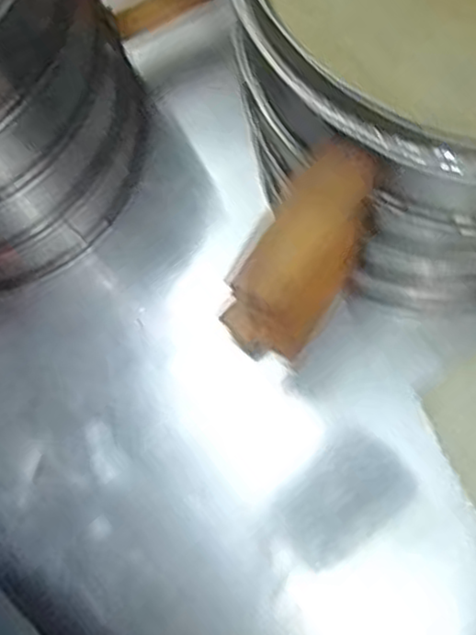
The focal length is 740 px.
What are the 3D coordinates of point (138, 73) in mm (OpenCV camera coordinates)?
(-74, -186, 560)

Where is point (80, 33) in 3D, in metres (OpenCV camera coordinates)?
(-0.085, -0.157, 0.407)

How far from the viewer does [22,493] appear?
0.520m

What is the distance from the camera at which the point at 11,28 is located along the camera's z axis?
339 mm

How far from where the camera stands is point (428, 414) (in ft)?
1.619

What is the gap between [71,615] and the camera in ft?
1.642

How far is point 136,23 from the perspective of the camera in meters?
0.525

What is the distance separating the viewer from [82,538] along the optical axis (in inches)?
19.86

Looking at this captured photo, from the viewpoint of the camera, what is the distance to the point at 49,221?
19.26 inches

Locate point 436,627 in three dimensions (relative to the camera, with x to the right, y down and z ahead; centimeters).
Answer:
(12.8, 19.5, 47.6)

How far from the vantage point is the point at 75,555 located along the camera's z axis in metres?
0.504

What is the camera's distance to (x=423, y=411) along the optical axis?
0.494 metres
